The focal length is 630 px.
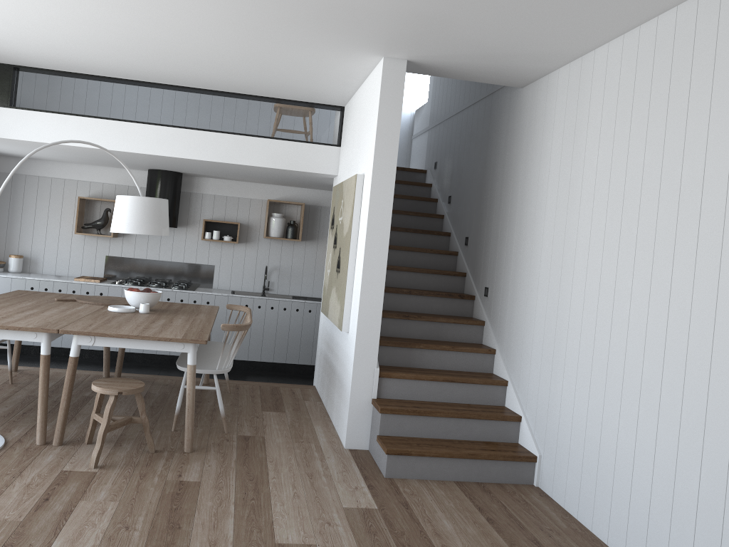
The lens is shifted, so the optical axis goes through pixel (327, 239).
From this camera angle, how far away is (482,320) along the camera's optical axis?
5266 millimetres

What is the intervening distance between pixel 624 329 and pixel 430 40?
2.14 m

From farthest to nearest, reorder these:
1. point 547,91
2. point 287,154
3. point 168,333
point 287,154 → point 547,91 → point 168,333

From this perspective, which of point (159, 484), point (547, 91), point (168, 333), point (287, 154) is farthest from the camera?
point (287, 154)

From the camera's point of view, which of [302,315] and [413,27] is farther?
[302,315]

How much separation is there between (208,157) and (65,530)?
12.6ft

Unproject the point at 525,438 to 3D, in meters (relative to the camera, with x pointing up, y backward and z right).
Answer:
(-1.37, -4.35, 1.37)

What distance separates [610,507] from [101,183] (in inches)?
259

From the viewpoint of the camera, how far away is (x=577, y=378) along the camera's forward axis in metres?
3.81

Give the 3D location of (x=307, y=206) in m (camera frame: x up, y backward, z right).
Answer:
(0.44, -8.17, -0.27)

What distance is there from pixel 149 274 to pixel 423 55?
485 centimetres

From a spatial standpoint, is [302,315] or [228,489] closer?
[228,489]

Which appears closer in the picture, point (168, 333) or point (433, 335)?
point (168, 333)

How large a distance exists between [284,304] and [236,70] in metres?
3.15

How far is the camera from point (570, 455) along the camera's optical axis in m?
3.80

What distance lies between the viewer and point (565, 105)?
429cm

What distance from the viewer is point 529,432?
4303 mm

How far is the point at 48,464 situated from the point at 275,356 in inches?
156

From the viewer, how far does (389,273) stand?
5719mm

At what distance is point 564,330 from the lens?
13.2ft

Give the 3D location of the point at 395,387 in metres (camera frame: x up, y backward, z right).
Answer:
(-1.08, -4.61, 0.50)

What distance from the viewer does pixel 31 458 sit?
379cm

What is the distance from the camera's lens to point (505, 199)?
5133 millimetres
